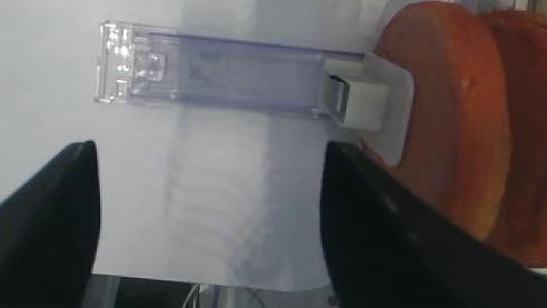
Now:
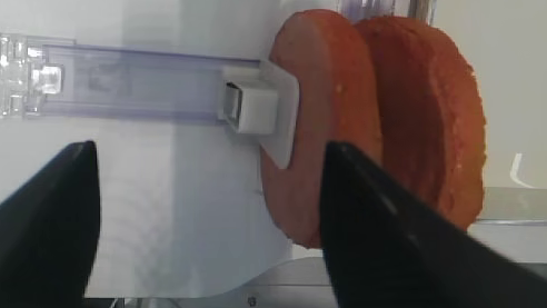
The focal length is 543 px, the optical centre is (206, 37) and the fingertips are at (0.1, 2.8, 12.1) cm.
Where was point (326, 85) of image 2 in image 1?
[448, 79]
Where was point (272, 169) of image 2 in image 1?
[382, 166]
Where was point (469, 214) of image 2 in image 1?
out of view
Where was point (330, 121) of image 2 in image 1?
[454, 118]
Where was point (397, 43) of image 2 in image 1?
[523, 39]
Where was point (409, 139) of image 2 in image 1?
[537, 141]
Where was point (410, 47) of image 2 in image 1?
[540, 43]
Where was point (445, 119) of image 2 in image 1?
out of view
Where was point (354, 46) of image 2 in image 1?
[480, 39]
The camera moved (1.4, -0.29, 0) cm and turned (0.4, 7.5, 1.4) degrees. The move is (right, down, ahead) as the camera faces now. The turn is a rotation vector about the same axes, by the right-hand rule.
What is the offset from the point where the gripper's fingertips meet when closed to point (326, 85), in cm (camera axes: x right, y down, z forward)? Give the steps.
Match in image 1: (448, 79)
Lens distortion: small
Corrected for the turn = (448, 79) rotated by (-0.4, -7.5, -1.4) degrees = (368, 76)
Disparity in x = 368 - 326 = 42 px
Pixels from centre = 368 - 206 = 162 px
Depth = (focal length * move right - pixels from centre * move ahead) / disparity = (543 * 1.4 - 162 * 0) / 42 = (760.2 - 0) / 42 = 760.2 / 42 = 18.1 cm
Right of the camera = (x - centre x) * depth / focal length = (326 - 206) * 18.1 / 543 = 4.0 cm
Down from the camera = (y - centre y) * depth / focal length = (85 - 37) * 18.1 / 543 = 1.6 cm
Offset = (right, down, depth) - fingertips = (4.0, 1.6, 18.1) - (0.1, 2.8, 12.1) = (3.9, -1.2, 6.0) cm
Between the fingers? no
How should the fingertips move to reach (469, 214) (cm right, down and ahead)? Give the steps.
Match in image 1: out of view, so can't triangulate
Depth ≈ 18.6 cm
Right of the camera = (x - centre x) * depth / focal length = (469 - 206) * 18.6 / 543 = 9.0 cm
Down from the camera = (y - centre y) * depth / focal length = (214 - 37) * 18.6 / 543 = 6.1 cm
Offset = (right, down, depth) - fingertips = (9.0, 6.1, 18.6) - (0.1, 2.8, 12.1) = (8.9, 3.3, 6.5) cm
Between the fingers? no
